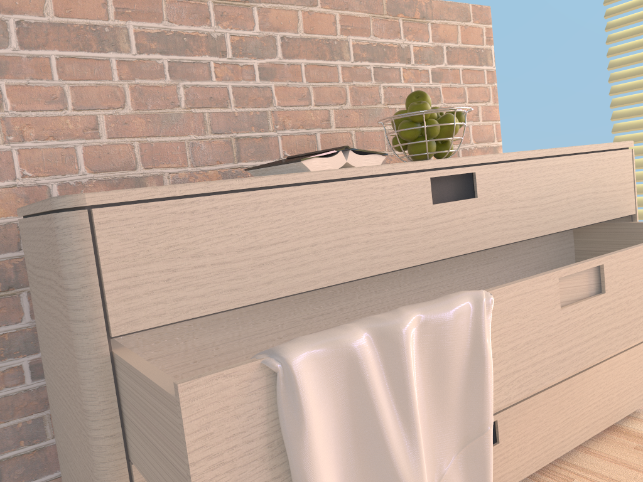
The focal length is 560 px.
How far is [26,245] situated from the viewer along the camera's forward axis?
0.86 meters

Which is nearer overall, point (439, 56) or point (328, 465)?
point (328, 465)

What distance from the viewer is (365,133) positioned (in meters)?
1.38

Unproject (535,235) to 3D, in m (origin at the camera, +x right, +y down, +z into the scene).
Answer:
(0.40, -0.01, 1.03)

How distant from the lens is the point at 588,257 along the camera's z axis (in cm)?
131

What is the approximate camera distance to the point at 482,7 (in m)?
1.61

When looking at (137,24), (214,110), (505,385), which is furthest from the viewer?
(214,110)

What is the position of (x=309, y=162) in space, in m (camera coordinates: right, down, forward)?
(-0.02, -0.12, 0.86)

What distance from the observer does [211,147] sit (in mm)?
1156

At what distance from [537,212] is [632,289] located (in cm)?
25

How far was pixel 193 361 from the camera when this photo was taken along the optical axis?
2.66 ft

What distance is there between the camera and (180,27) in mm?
1116

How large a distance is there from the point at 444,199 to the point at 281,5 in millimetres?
624

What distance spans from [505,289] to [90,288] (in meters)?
0.47

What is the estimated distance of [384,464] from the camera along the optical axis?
53 cm

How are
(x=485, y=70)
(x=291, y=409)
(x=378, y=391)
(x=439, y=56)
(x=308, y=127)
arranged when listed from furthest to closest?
(x=485, y=70) > (x=439, y=56) > (x=308, y=127) > (x=378, y=391) > (x=291, y=409)

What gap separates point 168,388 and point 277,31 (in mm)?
968

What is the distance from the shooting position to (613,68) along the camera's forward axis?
283cm

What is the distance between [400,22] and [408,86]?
16cm

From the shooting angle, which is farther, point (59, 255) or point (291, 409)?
point (59, 255)

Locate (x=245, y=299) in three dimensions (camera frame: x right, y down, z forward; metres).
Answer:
(-0.10, 0.07, 0.70)

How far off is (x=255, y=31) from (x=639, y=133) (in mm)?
2355

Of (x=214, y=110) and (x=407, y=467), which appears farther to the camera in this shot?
(x=214, y=110)
